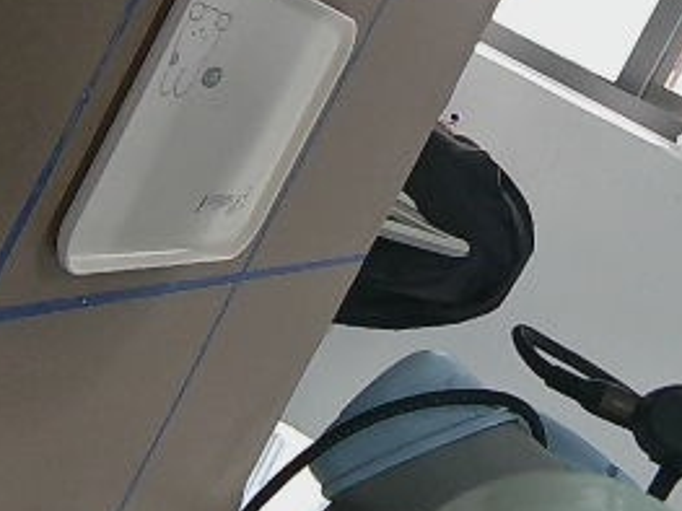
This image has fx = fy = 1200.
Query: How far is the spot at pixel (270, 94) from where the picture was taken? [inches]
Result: 36.5 in
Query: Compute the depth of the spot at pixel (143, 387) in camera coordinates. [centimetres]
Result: 103.2 cm
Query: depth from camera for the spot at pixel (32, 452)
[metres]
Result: 0.901 m
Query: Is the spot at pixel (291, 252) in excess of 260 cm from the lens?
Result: No
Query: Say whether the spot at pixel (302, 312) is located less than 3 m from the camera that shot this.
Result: Yes
